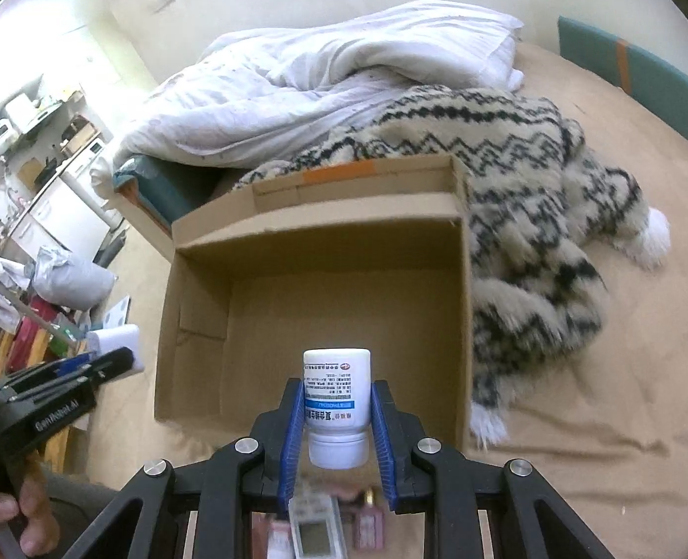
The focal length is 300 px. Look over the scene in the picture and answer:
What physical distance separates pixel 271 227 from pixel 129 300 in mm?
1612

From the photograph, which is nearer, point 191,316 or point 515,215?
point 515,215

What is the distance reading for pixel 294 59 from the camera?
2.130 ft

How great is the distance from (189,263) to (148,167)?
0.35 metres

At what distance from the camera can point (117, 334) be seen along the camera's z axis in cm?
18.6

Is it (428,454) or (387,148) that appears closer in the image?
(428,454)

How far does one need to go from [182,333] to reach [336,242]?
0.621ft

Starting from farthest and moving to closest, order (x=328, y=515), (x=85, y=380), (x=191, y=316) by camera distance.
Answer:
1. (x=191, y=316)
2. (x=328, y=515)
3. (x=85, y=380)

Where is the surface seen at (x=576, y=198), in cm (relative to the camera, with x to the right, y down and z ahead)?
(28.5, -11.0, 28.5)

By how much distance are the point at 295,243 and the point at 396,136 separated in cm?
25.4

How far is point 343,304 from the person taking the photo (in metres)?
0.32

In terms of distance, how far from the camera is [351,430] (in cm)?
10.2

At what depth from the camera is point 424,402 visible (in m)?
0.26

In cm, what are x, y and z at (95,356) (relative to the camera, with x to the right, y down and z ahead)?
(-18.9, 5.2, 16.8)

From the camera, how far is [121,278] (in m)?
1.59

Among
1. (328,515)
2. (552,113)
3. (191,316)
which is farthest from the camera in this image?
(552,113)

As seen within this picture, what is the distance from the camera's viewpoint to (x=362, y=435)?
104mm

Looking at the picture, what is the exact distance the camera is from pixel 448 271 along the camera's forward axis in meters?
0.29

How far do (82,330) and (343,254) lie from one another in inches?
76.30

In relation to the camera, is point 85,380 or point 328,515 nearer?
point 85,380

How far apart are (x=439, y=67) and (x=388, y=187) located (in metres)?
0.38

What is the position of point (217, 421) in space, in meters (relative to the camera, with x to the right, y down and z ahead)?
(-0.141, 0.154, 0.290)

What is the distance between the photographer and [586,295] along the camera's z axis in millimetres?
197
